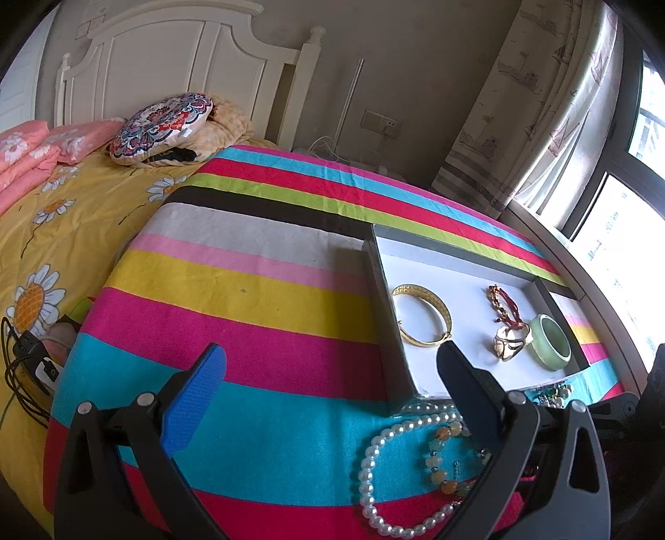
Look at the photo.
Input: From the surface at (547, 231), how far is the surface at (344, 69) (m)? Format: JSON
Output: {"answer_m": 0.929}
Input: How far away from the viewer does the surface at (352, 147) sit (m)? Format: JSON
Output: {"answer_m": 1.018}
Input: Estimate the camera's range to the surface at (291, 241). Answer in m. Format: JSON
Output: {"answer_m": 0.238}
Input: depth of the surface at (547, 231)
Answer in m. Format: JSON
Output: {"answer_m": 0.530}
